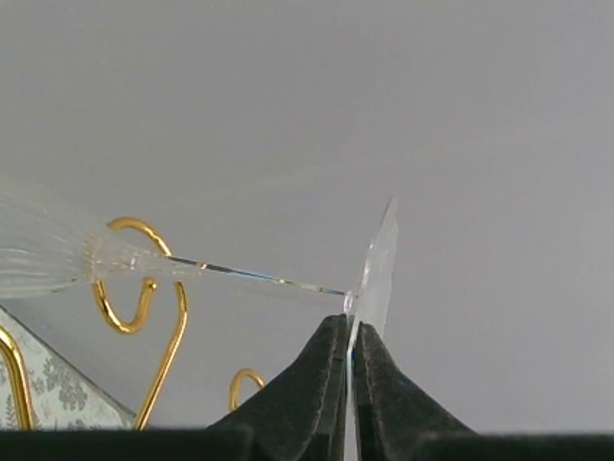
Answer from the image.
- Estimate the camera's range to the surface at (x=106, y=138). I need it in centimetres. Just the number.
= 45.7
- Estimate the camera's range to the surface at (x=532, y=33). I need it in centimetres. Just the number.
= 37.7
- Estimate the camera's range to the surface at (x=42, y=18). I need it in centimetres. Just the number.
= 38.9
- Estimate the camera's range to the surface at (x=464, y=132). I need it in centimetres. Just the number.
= 43.6
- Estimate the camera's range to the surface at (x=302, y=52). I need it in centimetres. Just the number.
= 39.7
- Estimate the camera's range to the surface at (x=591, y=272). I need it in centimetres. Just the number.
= 53.9
